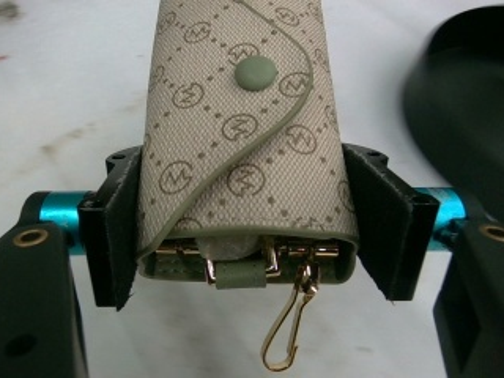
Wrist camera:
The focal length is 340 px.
In pixel coordinates where y counts downward from the top row, which of the gold hook or the green stud has the larger y value? the gold hook
If this photo were flipped upside down, would the green stud appear above the gold hook? no
